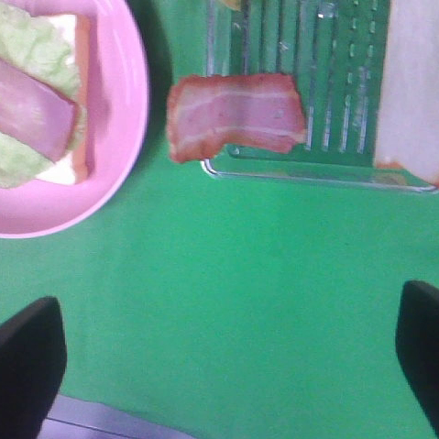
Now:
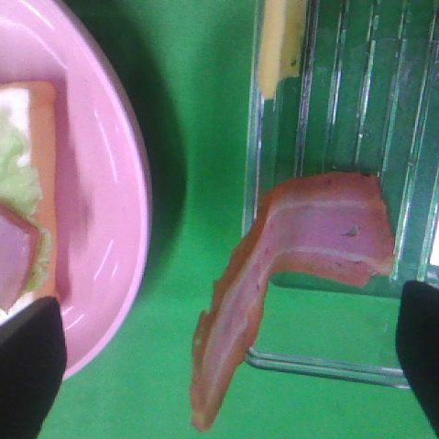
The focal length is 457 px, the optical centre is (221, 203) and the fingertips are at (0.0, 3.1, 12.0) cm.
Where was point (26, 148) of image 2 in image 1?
[72, 52]
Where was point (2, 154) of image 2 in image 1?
[57, 56]
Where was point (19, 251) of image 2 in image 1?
[65, 117]
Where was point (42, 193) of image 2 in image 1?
[81, 83]
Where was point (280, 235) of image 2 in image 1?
[232, 113]
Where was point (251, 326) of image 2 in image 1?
[209, 147]
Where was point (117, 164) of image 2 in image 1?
[128, 70]
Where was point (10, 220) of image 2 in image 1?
[59, 96]
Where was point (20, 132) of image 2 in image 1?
[69, 42]
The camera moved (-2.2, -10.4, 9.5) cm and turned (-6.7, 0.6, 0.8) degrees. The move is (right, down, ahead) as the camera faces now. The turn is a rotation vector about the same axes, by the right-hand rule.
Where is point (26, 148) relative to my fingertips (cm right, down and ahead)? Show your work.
In image 1: (72, 52)
Lens distortion: small
Without the rotation = (72, 52) rotated by (6.7, -0.6, -0.8) degrees = (57, -8)
Parallax in y = -8 - 148 = -156 px
Pixels from centre = -8 - 203 = -211 px
Depth = (focal length · move down - pixels from centre · move ahead) / parallax = (457 · (-10.4) - (-211) · 9.5) / (-156) = (-4752.8 - (-2004.5)) / (-156) = -2748.3 / (-156) = 17.6 cm
Right of the camera = (x - centre x) · depth / focal length = (26 - 221) · 17.6 / 457 = -7.5 cm
Down from the camera = (y - centre y) · depth / focal length = (148 - 203) · 17.6 / 457 = -2.1 cm
From the fingertips = (right, down, depth) - fingertips = (-7.5, -2.1, 17.6) - (0.0, 3.1, 12.0) = (-7.5, -5.2, 5.6) cm
Is that point where the fingertips would close? no
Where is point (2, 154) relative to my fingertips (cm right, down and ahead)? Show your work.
In image 1: (57, 56)
Lens distortion: small
Without the rotation = (57, 56) rotated by (6.7, -0.6, -0.8) degrees = (41, -4)
Parallax in y = -4 - 154 = -158 px
Pixels from centre = -4 - 203 = -207 px
Depth = (focal length · move down - pixels from centre · move ahead) / parallax = (457 · (-10.4) - (-207) · 9.5) / (-158) = (-4752.8 - (-1966.5)) / (-158) = -2786.3 / (-158) = 17.6 cm
Right of the camera = (x - centre x) · depth / focal length = (2 - 221) · 17.6 / 457 = -8.4 cm
Down from the camera = (y - centre y) · depth / focal length = (154 - 203) · 17.6 / 457 = -1.9 cm
From the fingertips = (right, down, depth) - fingertips = (-8.4, -1.9, 17.6) - (0.0, 3.1, 12.0) = (-8.4, -5.0, 5.6) cm
Is that point where the fingertips would close? no
